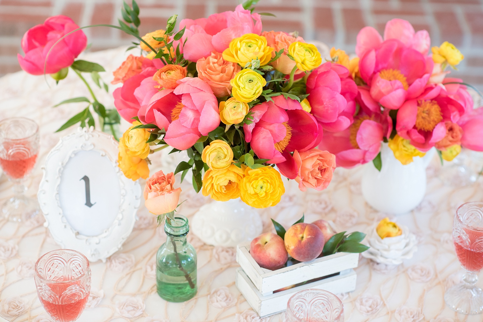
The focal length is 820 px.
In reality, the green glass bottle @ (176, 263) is 6.5 cm wide.
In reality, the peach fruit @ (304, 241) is 6.5 cm wide.
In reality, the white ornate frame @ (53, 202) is 17.7 cm wide.
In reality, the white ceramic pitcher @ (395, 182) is 15.9 cm wide.
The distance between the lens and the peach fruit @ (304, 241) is 130.4 cm.
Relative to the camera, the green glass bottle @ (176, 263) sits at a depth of 133.1 cm.
